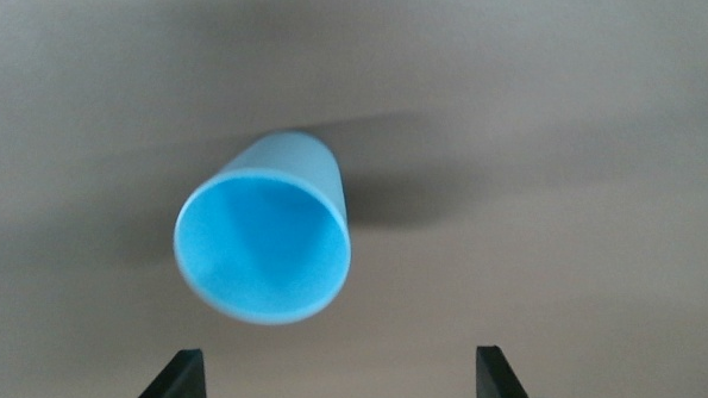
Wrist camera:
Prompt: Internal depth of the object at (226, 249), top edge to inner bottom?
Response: approximately 0.083 meters

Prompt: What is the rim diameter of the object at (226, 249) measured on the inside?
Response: approximately 0.070 meters

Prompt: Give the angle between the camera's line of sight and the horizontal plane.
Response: approximately 63°

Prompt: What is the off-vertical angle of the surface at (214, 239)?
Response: approximately 6°

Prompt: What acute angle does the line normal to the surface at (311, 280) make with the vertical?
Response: approximately 88°

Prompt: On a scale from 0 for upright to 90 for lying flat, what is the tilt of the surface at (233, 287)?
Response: approximately 9°

